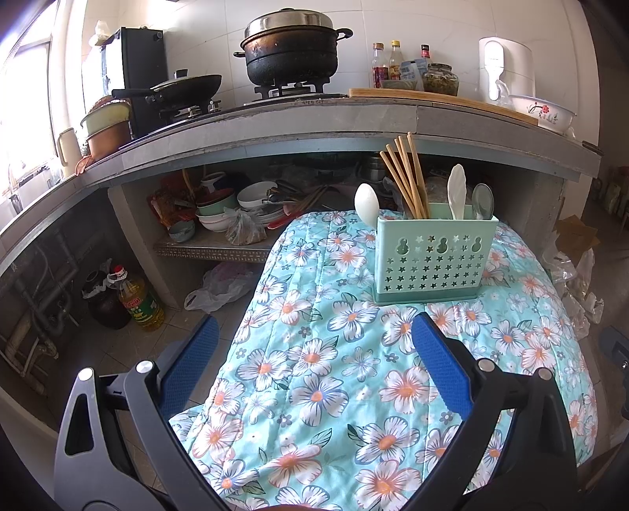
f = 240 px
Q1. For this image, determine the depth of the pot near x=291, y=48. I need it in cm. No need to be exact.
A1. 45 cm

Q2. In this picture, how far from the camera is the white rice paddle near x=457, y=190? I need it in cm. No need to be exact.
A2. 30 cm

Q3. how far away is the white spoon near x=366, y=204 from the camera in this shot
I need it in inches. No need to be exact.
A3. 13 in

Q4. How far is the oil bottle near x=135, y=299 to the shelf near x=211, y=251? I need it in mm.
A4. 469 mm

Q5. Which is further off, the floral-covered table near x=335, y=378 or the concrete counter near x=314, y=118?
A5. the concrete counter

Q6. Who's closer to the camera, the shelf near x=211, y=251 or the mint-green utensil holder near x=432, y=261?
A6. the mint-green utensil holder

